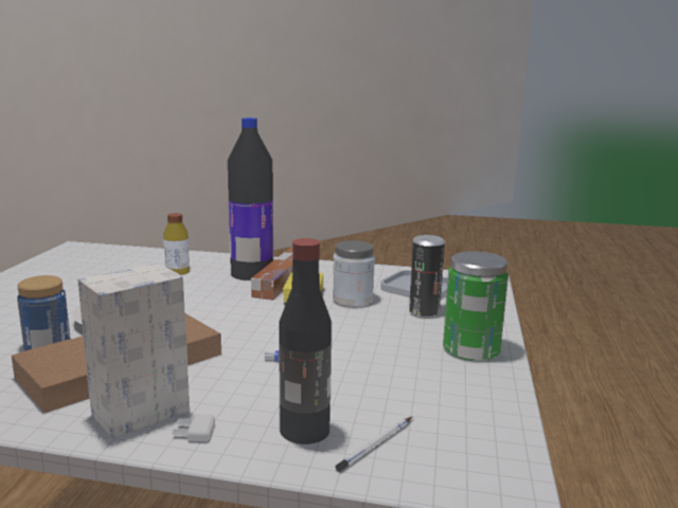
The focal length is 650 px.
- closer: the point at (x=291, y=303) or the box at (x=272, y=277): the point at (x=291, y=303)
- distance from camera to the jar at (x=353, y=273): 1116 millimetres
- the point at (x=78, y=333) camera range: 1002 millimetres
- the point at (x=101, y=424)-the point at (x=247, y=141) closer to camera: the point at (x=101, y=424)
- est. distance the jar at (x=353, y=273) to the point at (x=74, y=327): 470 millimetres
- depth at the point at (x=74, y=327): 1025 millimetres
